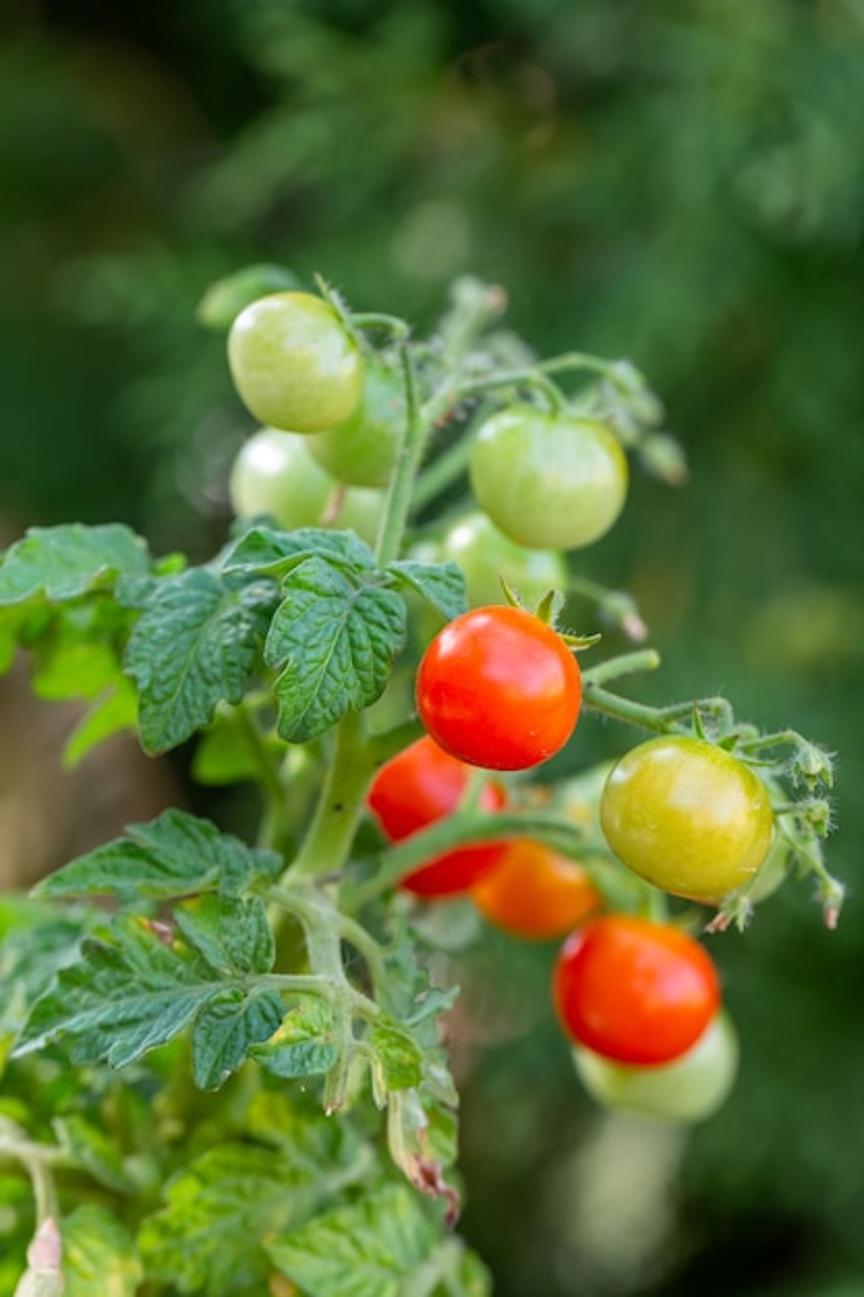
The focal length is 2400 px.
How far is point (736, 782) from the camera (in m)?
0.32
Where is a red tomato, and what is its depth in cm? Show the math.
Position in the image: (635, 989)
Opposite edges: (556, 970), (717, 1010)
Size in pixels = sqrt((717 - 556)^2 + (1010 - 970)^2) = 166 px
Actual size ≈ 2.8 cm
Depth = focal length * actual size / size in pixels = 2400 * 2.8 / 166 = 40.5 cm
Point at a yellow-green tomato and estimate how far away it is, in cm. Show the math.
Position in the image: (686, 817)
Opposite edges: (614, 767), (761, 865)
Size in pixels = sqrt((761 - 614)^2 + (865 - 767)^2) = 177 px
Actual size ≈ 2.3 cm
Depth = focal length * actual size / size in pixels = 2400 * 2.3 / 177 = 31.2 cm
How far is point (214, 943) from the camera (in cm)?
32.4
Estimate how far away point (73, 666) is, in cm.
38.9
